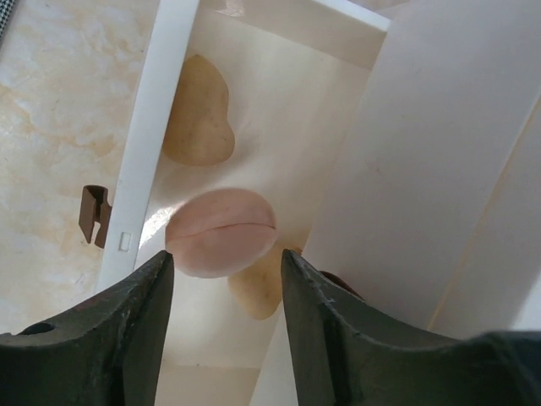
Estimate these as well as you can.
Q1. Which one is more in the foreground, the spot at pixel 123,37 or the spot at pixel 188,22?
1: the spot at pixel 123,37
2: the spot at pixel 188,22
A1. 2

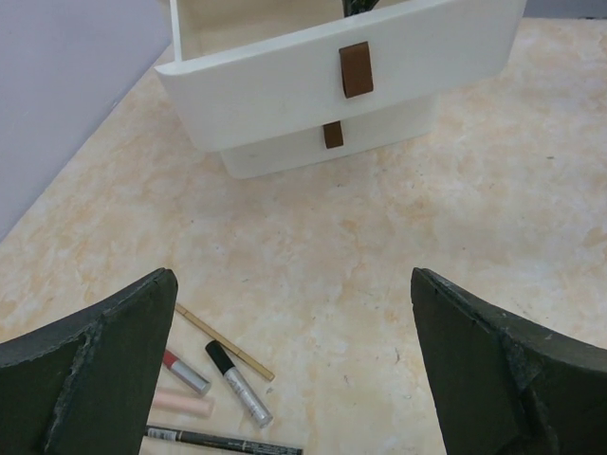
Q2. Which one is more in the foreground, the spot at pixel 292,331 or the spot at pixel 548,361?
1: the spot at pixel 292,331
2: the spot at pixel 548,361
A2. 2

